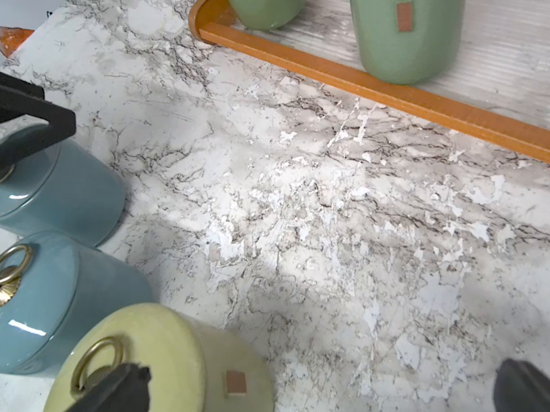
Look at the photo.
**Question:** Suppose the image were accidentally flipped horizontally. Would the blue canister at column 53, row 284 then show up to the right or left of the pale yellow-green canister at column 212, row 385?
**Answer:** Right

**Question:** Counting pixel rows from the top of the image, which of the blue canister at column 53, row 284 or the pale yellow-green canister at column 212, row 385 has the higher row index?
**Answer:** The pale yellow-green canister

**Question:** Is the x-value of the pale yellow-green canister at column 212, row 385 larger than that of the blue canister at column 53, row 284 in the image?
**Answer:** Yes

